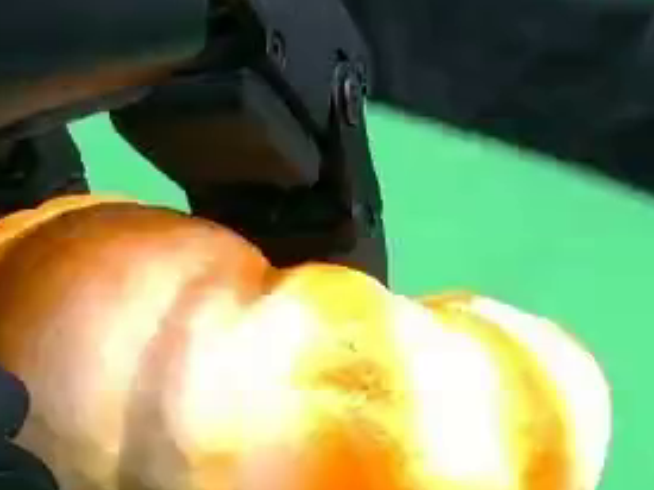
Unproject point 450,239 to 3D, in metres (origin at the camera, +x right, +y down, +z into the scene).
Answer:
(0.050, -0.002, 0.397)

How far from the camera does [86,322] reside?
0.365 ft

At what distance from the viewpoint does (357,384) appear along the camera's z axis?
0.112 metres

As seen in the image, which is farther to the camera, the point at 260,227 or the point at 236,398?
the point at 260,227

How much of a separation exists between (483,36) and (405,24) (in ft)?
0.277

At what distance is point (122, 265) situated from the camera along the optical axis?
117 millimetres

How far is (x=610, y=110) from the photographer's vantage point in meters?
0.913

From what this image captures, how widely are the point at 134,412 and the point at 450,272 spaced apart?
0.256 metres

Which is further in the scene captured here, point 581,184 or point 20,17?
point 581,184

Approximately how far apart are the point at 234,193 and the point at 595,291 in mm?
256

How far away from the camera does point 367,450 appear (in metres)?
0.108

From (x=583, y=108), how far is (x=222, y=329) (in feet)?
2.813

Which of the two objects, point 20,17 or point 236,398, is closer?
point 20,17

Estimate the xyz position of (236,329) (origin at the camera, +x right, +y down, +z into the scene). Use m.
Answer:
(-0.011, 0.011, 0.116)

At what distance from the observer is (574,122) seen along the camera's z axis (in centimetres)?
92.9

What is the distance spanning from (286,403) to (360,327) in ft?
0.045

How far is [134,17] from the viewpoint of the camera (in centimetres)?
8.3

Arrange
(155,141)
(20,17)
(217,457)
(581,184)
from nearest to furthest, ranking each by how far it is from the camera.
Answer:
(20,17), (217,457), (155,141), (581,184)

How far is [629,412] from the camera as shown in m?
0.272

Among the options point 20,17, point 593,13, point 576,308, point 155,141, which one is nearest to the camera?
point 20,17

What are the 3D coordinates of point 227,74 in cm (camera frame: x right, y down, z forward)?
(-1.3, -2.2, 12.1)

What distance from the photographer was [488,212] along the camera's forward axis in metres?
0.449
